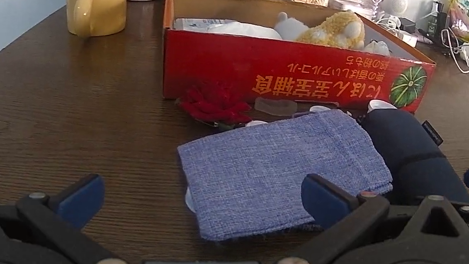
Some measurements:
The blue cloth pouch near (245, 176) — depth?
Options: 10.6 cm | 19.1 cm | 34.3 cm
Answer: 19.1 cm
Depth estimate for the red fabric flower near (210, 103), please.
Options: 16.0 cm | 10.2 cm | 6.5 cm | 24.9 cm
Answer: 24.9 cm
Estimate the physical length of the red fabric flower near (210, 103) from the picture.
Options: 20.3 cm | 5.9 cm | 3.2 cm | 10.9 cm
Answer: 5.9 cm
what is distance of the yellow mug near (95, 2) to the camera
Options: 40.3 cm | 79.8 cm
Answer: 40.3 cm
